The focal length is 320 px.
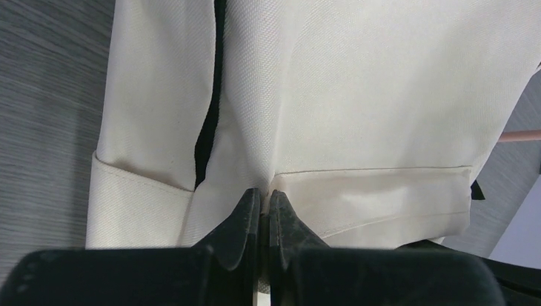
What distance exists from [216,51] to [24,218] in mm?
169

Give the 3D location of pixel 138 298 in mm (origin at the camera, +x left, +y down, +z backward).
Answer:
(13, 14, -30)

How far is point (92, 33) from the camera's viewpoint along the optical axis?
18.2 cm

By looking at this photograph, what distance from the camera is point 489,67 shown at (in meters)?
0.220

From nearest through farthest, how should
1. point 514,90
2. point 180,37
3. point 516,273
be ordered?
point 180,37 → point 516,273 → point 514,90

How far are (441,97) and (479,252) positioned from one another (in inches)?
27.52

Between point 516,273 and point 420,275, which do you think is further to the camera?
point 516,273

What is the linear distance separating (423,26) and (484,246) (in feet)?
2.468

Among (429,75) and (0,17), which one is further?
(429,75)

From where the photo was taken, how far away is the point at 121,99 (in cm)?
15.2

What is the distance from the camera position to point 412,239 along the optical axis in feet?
0.745

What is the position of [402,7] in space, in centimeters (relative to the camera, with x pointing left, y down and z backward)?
(-7.2, -8.0, -17.6)

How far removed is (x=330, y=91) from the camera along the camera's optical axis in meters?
0.175

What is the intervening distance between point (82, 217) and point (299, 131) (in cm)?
16.0

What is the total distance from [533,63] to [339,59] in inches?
6.43

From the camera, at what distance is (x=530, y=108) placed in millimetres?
586

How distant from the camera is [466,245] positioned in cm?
67.1

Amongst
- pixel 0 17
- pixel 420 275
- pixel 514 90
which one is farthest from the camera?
pixel 514 90

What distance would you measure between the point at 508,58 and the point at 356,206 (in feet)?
0.494

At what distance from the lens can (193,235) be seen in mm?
177

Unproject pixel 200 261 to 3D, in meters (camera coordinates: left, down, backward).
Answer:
(0.007, 0.011, -0.033)

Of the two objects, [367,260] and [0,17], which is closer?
[367,260]

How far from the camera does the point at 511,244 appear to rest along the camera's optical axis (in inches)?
31.36
